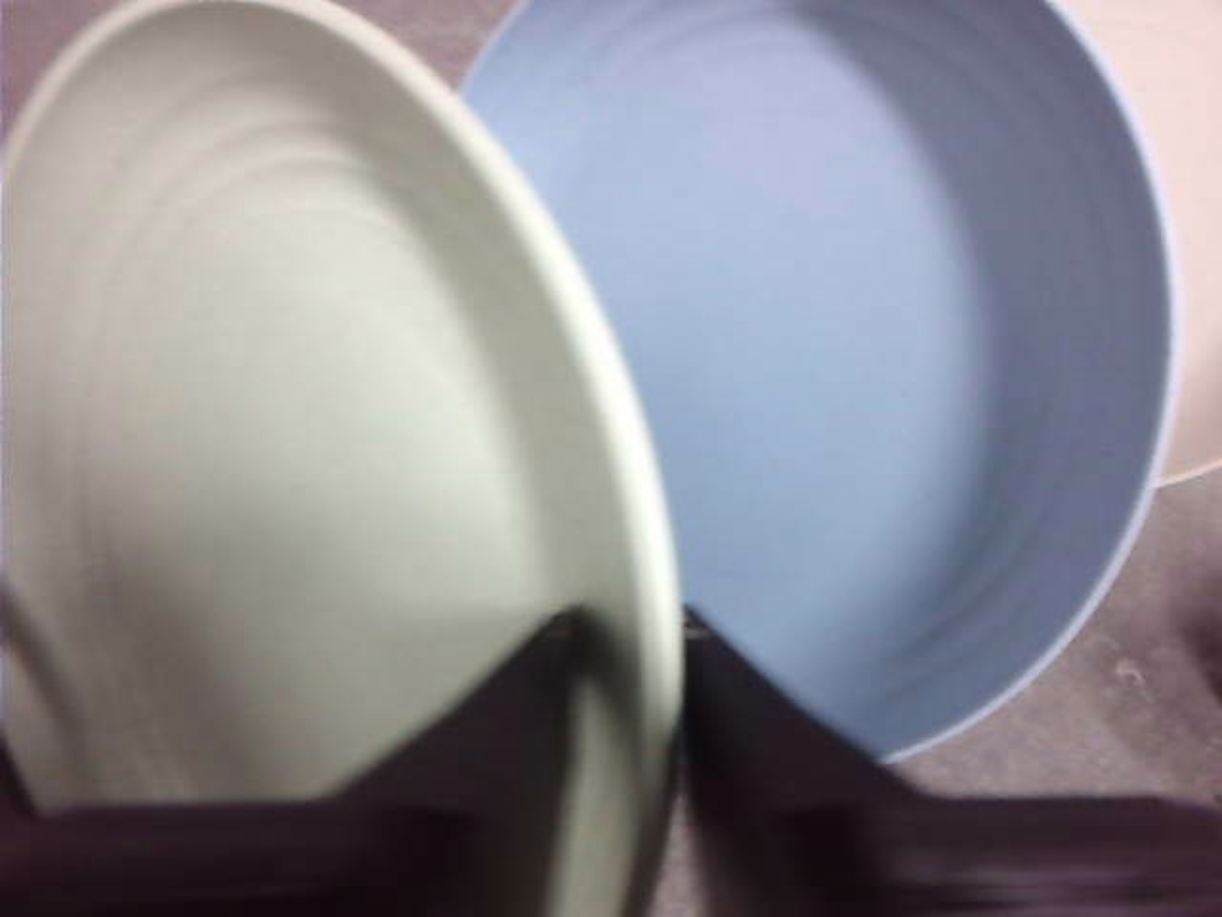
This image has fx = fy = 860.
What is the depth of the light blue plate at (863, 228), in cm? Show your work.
True size ≈ 12.5 cm
Edge pixels: (648, 408), (1150, 189)
Apparent size = √((1150 − 648)² + (408 − 189)²) = 548 px
Depth = focal length × true size ÷ apparent size = 860 × 12.5 ÷ 548 = 19.6 cm
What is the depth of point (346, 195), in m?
0.145
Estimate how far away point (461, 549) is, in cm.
14.4
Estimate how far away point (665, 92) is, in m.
0.217
